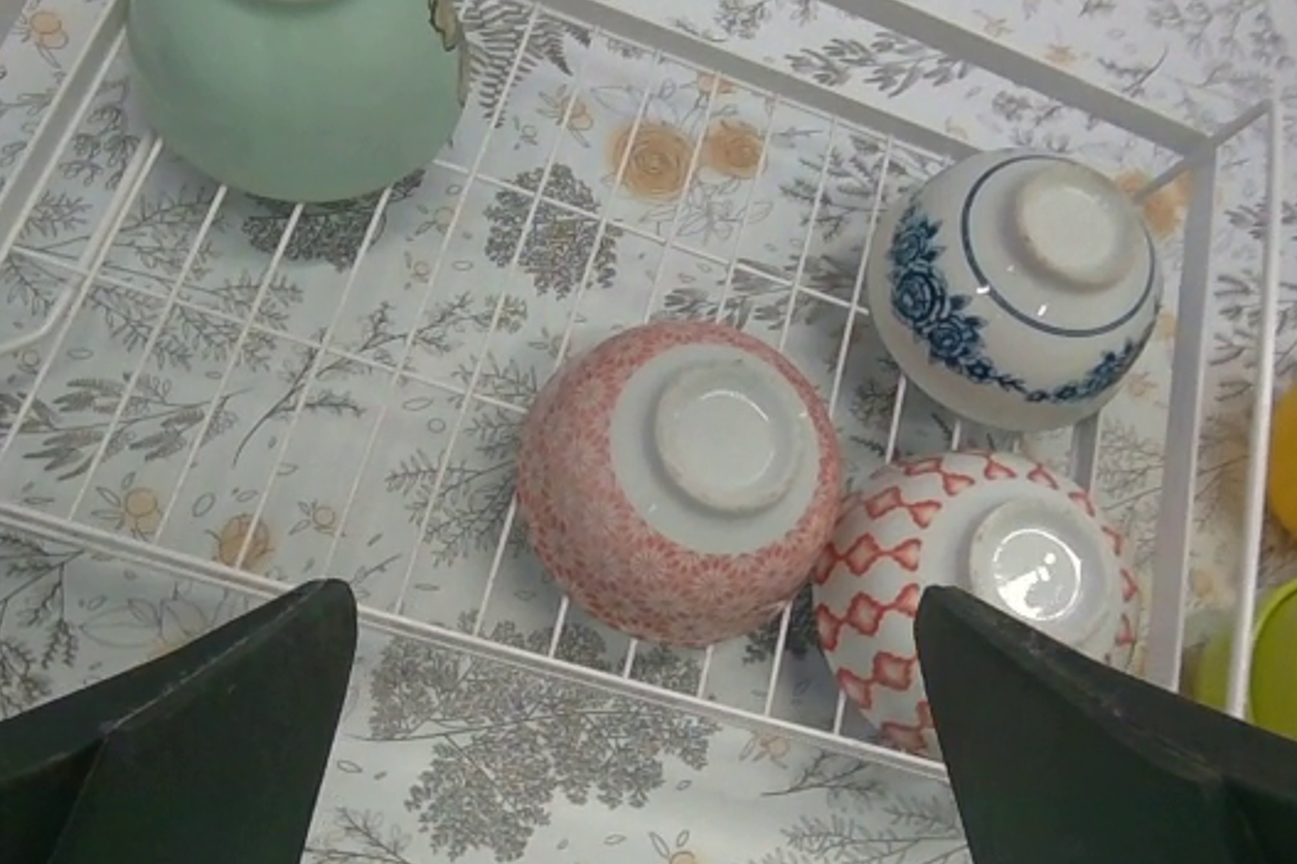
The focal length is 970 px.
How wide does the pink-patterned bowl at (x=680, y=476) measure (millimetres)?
For the pink-patterned bowl at (x=680, y=476), the width is 106 millimetres.
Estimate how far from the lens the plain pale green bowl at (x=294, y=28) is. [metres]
The plain pale green bowl at (x=294, y=28) is at a depth of 0.30 metres.
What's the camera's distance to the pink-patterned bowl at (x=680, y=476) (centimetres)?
The distance from the camera to the pink-patterned bowl at (x=680, y=476) is 29 centimetres.
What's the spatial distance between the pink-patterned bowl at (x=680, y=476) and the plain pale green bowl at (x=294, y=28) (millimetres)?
The pink-patterned bowl at (x=680, y=476) and the plain pale green bowl at (x=294, y=28) are 185 millimetres apart.
